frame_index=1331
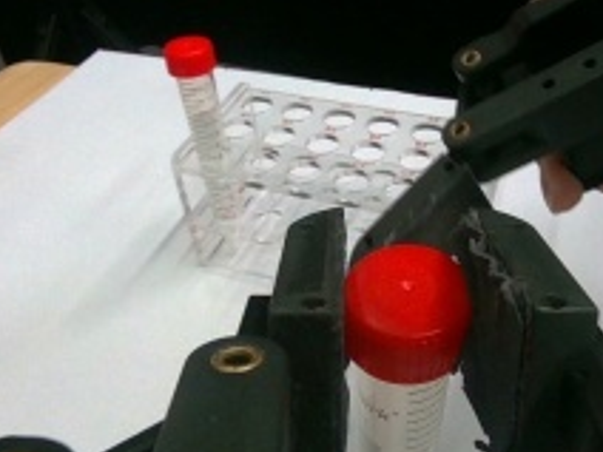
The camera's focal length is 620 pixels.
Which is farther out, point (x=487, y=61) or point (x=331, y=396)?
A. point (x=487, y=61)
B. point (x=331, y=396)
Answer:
A. point (x=487, y=61)
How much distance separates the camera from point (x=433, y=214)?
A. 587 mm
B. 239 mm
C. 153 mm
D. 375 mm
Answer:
C. 153 mm
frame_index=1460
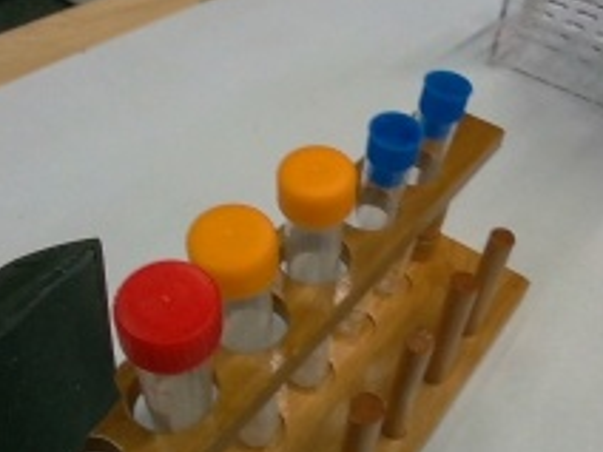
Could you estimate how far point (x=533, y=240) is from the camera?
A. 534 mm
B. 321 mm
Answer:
B. 321 mm
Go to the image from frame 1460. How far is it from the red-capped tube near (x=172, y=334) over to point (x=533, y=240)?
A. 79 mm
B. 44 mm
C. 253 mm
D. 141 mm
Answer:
C. 253 mm
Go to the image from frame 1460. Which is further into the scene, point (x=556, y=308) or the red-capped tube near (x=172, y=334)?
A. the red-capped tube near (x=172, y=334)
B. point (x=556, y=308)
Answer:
B. point (x=556, y=308)
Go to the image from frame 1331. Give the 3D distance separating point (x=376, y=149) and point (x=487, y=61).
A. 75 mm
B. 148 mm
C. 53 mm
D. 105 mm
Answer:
B. 148 mm
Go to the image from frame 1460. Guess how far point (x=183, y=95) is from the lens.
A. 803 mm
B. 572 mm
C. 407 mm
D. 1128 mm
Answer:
C. 407 mm
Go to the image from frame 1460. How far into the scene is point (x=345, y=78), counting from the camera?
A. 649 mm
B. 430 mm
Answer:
B. 430 mm
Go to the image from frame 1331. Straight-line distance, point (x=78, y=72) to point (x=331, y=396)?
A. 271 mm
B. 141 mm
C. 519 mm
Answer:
C. 519 mm
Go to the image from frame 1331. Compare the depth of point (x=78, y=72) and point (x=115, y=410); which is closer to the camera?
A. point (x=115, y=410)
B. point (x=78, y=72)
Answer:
A. point (x=115, y=410)
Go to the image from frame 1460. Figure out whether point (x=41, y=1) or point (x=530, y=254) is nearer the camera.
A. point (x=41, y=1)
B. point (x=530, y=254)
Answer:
B. point (x=530, y=254)
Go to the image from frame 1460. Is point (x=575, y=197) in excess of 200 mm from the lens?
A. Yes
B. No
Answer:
A. Yes
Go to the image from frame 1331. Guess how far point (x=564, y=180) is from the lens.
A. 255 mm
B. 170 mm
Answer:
B. 170 mm
